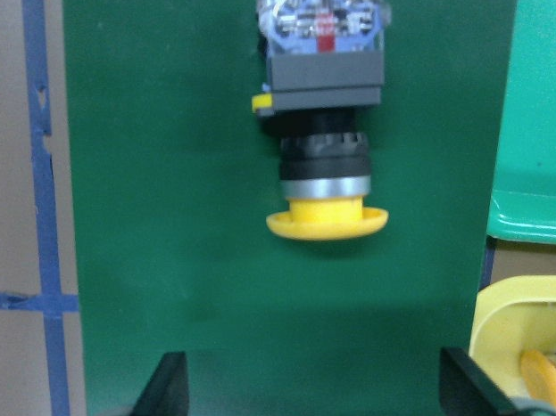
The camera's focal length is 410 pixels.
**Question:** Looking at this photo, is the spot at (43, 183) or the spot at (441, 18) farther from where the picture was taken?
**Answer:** spot at (43, 183)

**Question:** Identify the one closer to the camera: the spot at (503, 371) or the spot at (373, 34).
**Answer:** spot at (373, 34)

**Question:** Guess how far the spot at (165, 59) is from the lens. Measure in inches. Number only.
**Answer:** 5.3

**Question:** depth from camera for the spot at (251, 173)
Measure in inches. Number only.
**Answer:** 5.7

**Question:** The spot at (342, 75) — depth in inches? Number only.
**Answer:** 4.7

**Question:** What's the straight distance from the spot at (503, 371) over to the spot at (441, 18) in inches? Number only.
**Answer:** 8.3

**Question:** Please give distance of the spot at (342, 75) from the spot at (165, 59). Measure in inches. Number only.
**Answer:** 2.3

